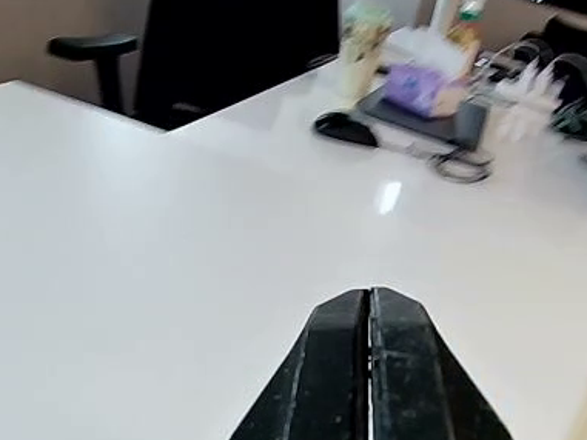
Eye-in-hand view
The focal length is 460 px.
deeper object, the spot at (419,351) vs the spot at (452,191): the spot at (452,191)
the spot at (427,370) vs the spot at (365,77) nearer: the spot at (427,370)
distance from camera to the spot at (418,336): 7cm
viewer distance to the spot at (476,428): 6cm
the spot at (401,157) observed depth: 70cm
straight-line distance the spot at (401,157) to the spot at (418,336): 66cm
